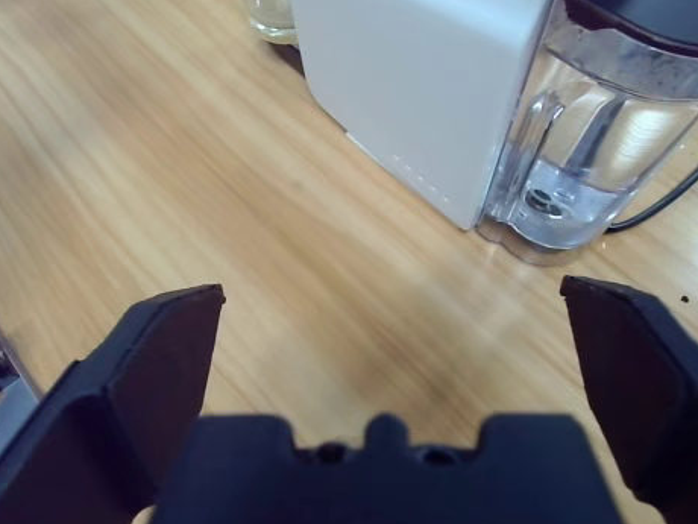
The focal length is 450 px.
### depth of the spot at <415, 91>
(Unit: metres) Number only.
0.256

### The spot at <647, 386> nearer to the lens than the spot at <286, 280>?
yes

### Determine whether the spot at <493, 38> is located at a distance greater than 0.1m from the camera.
yes

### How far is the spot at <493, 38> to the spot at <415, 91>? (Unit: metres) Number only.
0.067

